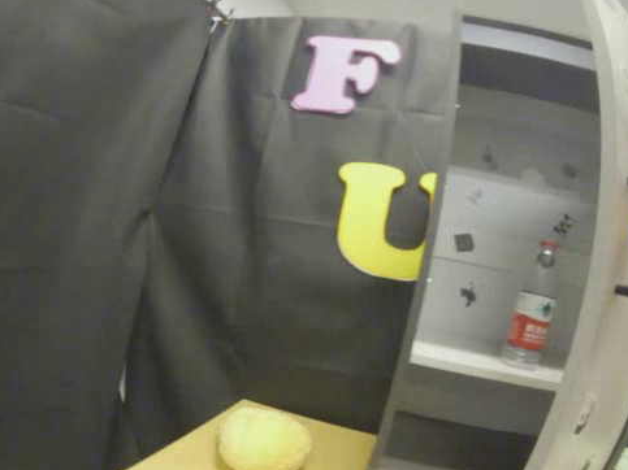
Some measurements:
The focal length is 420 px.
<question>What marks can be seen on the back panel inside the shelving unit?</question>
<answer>There are several small, dark, irregular marks scattered over the pale back panel.</answer>
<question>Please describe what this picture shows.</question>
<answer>A black sheet with a pink letter F and a yellow letter U hangs behind a table holding a round yellowish object, next to an open shelf unit with a clear bottle in it.</answer>
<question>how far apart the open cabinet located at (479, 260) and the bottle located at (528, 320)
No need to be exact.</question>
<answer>11 inches</answer>
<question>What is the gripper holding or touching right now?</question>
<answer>No gripper can be seen in the photo, and nothing appears to be held.</answer>
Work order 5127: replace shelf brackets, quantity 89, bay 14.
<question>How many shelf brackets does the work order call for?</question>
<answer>89 brackets</answer>
